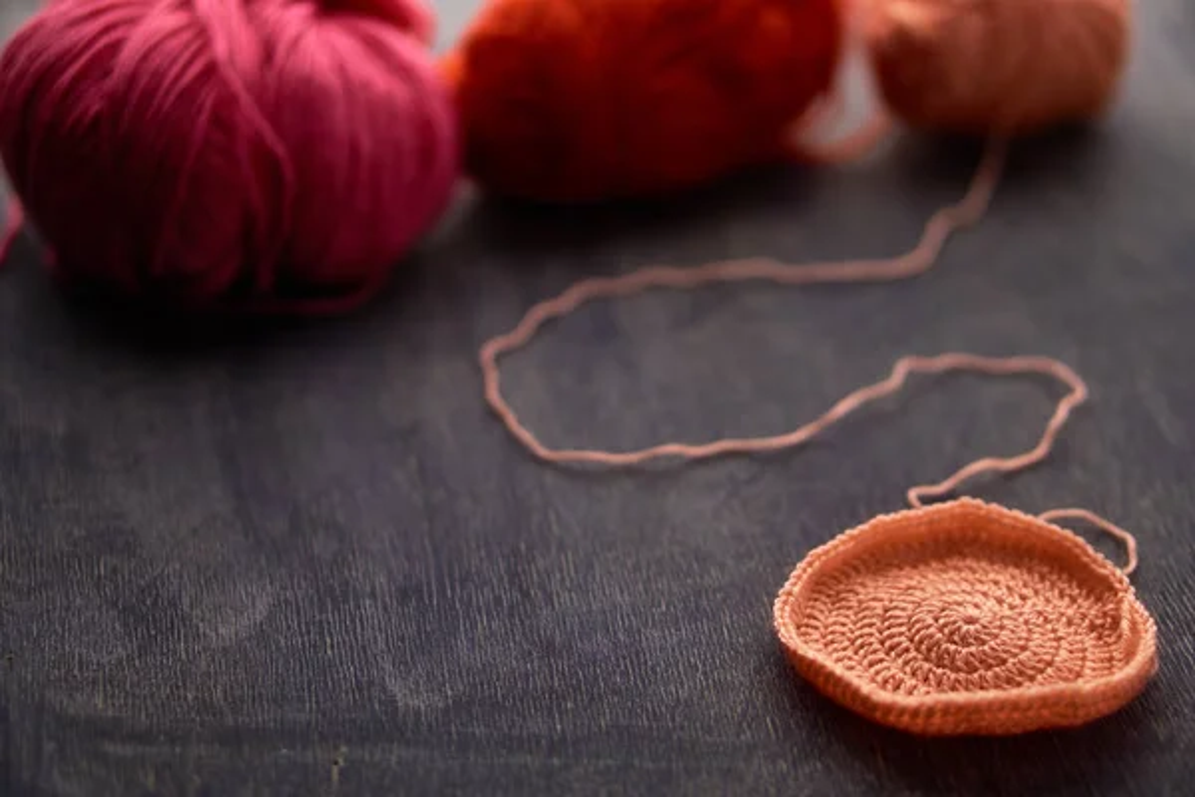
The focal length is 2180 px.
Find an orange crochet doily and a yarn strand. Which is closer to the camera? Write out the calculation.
Orange crochet doily: pixel (966, 622), depth ≈ 47.9 cm
Yarn strand: pixel (837, 409), depth ≈ 55.1 cm
Comparison: 47.9 < 55.1
Closer to the camera: orange crochet doily
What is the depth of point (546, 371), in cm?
56.4
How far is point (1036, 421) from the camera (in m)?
0.546
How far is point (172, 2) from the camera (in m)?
0.551
